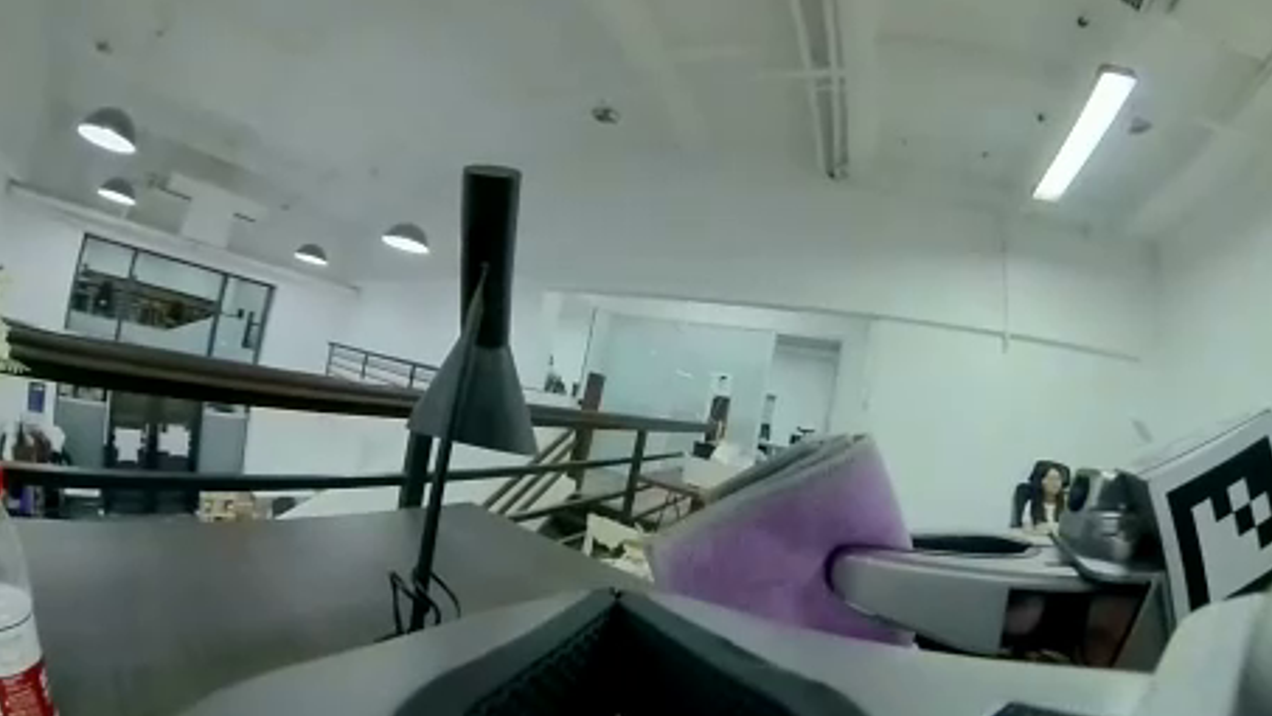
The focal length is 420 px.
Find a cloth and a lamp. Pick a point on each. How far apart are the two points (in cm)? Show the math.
Cloth: pixel (753, 554), depth ≈ 18.1 cm
Lamp: pixel (473, 402), depth ≈ 37.8 cm
Gap in the image plane ≈ 20.6 cm
Depth gap = 37.8 - 18.1 = 19.7 cm
Total distance = √(gap in the image plane² + depth gap²) = √(20.6² + 19.7²) = 28.5 cm
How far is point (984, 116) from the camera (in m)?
2.081
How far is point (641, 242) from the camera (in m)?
3.928
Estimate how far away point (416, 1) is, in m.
2.162
